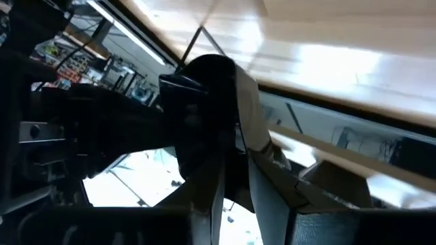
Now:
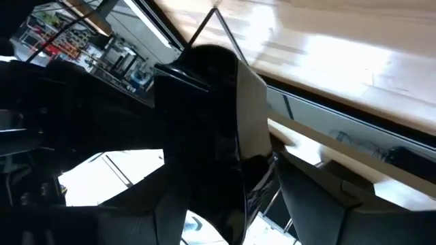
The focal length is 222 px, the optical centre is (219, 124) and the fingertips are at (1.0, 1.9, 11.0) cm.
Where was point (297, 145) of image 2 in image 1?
[292, 149]
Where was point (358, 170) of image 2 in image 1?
[349, 167]
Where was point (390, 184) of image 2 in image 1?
[382, 178]
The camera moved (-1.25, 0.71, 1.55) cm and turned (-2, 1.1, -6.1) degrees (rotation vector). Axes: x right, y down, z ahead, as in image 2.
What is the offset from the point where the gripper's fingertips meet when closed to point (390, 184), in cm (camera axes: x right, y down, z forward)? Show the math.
Same point in image 1: (382, 178)
Lens distortion: small
Corrected for the turn = (382, 178) rotated by (2, -1.1, 6.1) degrees = (368, 186)
Shift in x = 368 - 390 = -22 px
Pixels from centre = 368 - 219 = 149 px
Depth = (focal length × move right - pixels from centre × move ahead) / shift = (222 × (-1.25) - 149 × 1.55) / (-22) = (-277.5 - 230.95) / (-22) = -508.45 / (-22) = 23.1 cm
Right of the camera ≈ 18.1 cm
Down from the camera ≈ 6.3 cm
From the fingertips = (right, down, depth) - fingertips = (18.1, 6.3, 23.1) - (1.0, 1.9, 11.0) = (17.1, 4.4, 12.1) cm
Would the fingertips close on that exact spot? no
